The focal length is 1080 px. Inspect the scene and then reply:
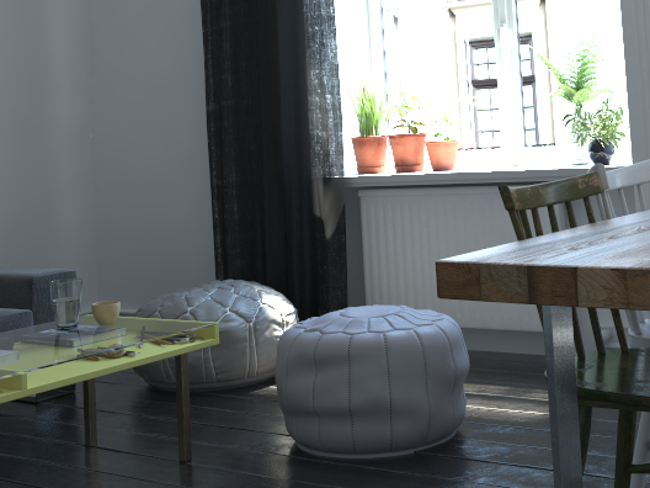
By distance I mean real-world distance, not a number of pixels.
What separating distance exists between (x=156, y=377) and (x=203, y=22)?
1.78 m

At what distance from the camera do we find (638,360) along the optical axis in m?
2.28

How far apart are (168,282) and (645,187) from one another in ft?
8.69

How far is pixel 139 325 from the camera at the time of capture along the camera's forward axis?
31.7ft

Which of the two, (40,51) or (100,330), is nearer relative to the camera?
(40,51)

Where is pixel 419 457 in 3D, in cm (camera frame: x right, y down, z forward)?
(28, 61, 331)

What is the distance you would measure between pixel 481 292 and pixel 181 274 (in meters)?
4.00

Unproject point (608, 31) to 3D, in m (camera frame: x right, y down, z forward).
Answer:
(1.24, -0.92, 4.62)

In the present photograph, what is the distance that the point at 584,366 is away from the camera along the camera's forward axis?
2260 mm

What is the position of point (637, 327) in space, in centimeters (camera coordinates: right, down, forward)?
(72, 19, 255)

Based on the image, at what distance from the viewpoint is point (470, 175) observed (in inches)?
178

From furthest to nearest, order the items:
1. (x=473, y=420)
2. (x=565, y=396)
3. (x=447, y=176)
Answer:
1. (x=447, y=176)
2. (x=473, y=420)
3. (x=565, y=396)

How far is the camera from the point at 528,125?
4.91m

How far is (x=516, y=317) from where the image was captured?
454cm

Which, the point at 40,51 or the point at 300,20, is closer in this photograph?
the point at 300,20

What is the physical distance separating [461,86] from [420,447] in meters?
2.21

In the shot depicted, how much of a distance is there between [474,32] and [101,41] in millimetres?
2116

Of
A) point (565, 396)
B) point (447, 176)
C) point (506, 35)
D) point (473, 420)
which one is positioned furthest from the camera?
point (506, 35)

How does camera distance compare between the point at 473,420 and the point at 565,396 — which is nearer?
the point at 565,396

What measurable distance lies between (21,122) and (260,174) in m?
1.40

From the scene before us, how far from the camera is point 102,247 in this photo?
19.8 feet

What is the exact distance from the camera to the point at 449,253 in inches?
185

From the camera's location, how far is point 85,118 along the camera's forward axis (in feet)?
19.6
